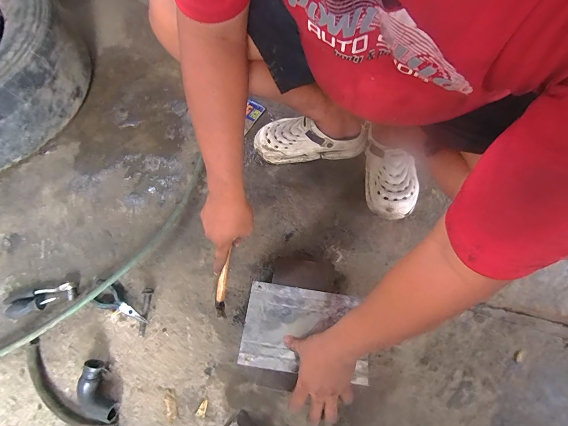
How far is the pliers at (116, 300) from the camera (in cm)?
62.1
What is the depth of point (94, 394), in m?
0.535
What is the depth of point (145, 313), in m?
0.604
